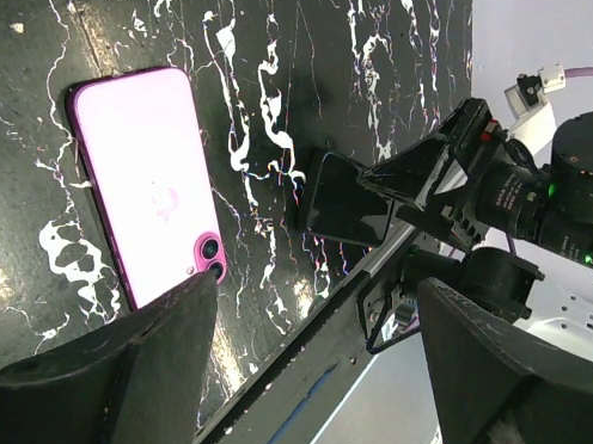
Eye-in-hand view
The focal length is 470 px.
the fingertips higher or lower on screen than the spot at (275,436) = higher
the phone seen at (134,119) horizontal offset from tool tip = 4 in left
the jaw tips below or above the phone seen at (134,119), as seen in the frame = below
